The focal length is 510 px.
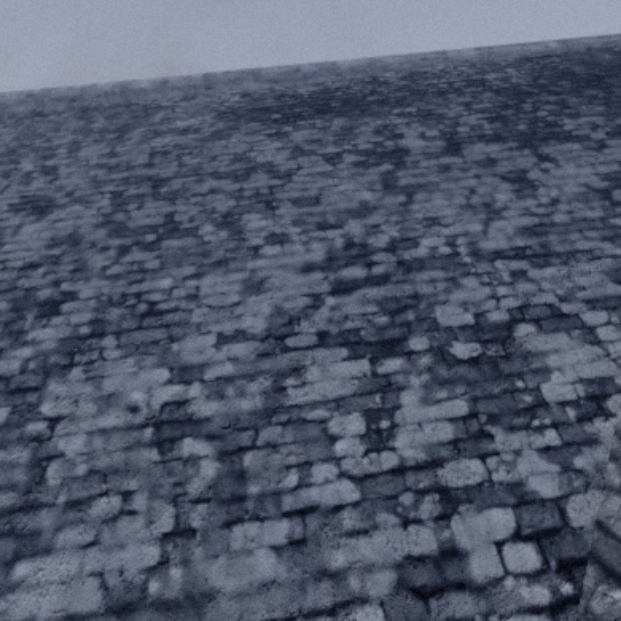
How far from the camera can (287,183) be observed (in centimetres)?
612

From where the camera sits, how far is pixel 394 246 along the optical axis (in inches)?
208

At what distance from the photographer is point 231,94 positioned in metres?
7.81

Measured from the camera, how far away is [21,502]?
355 cm

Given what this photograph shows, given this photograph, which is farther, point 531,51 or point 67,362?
point 531,51

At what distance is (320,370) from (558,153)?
4.22 meters

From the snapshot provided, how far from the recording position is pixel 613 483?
3.40m

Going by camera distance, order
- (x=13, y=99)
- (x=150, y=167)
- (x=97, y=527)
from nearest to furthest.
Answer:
(x=97, y=527)
(x=150, y=167)
(x=13, y=99)

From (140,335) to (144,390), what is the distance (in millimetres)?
616

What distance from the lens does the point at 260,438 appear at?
3.83 m

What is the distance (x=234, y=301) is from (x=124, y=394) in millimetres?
1296

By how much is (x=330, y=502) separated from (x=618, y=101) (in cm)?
672

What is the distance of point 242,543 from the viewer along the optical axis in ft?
10.8

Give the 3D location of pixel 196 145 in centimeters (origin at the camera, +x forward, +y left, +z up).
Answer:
(687, 143, 204)

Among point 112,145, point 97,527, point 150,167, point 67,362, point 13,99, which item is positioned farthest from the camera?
point 13,99

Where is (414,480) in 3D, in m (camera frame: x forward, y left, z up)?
(3.54, -0.76, -1.24)

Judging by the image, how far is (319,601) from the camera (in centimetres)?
301

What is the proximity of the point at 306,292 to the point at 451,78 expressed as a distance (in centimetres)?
474

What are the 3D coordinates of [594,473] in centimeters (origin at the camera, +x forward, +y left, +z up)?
(352, -207, -119)

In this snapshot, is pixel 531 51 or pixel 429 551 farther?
pixel 531 51

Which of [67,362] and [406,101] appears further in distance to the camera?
[406,101]

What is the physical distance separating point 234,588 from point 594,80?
26.3 ft

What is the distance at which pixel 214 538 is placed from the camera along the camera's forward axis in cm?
331
